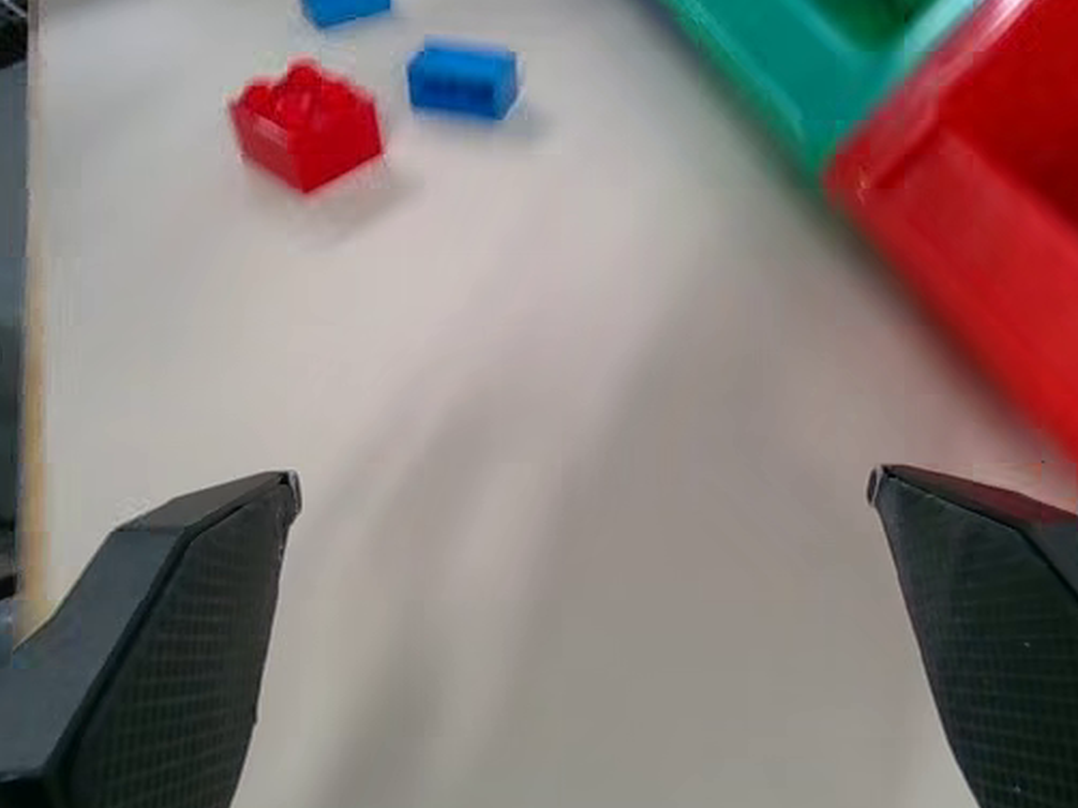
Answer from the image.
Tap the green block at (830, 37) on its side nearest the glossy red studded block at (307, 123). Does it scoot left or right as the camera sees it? right
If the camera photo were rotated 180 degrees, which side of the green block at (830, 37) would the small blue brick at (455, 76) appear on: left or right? right
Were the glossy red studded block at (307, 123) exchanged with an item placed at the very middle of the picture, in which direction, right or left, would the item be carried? left
